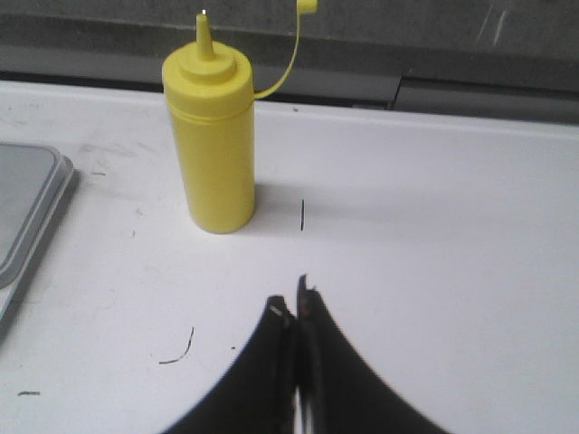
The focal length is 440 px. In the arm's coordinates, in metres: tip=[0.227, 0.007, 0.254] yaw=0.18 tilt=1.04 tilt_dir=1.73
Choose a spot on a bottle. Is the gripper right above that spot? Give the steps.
Bottle: at (208, 76)
Going straight down, the gripper lands: below the image
Gap right in the image ≈ -0.051 m
Gap up in the image ≈ 0.193 m
Image right, in the arm's axes = (cos(yaw), sin(yaw)) = (cos(0.18), sin(0.18)) = (0.984, 0.179)
Image up, in the arm's axes = (-sin(yaw), cos(yaw)) = (-0.179, 0.984)
Move = gap right × image right + gap up × image up = -0.051 × (0.984, 0.179) + 0.193 × (-0.179, 0.984) = (-0.085, 0.181) m
Goal = tip + move = (0.227, 0.007) + (-0.085, 0.181) = (0.142, 0.188) m
Length of the move = √((-0.085)² + 0.181²) = 0.200 m
Lined up (within 0.02 m)? 0.200 ≥ 0.02, so no
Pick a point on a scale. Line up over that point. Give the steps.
Scale: at (37, 174)
Going straight down, the gripper lands: below the image
Gap right in the image ≈ -0.220 m
Gap up in the image ≈ 0.225 m
Image right, in the arm's axes = (cos(yaw), sin(yaw)) = (cos(0.18), sin(0.18)) = (0.984, 0.179)
Image up, in the arm's axes = (-sin(yaw), cos(yaw)) = (-0.179, 0.984)
Move = gap right × image right + gap up × image up = -0.220 × (0.984, 0.179) + 0.225 × (-0.179, 0.984) = (-0.257, 0.182) m
Goal = tip + move = (0.227, 0.007) + (-0.257, 0.182) = (-0.030, 0.189) m
Length of the move = √((-0.257)² + 0.182²) = 0.315 m
Lined up already (within 0.02 m)? 0.315 ≥ 0.02, so no
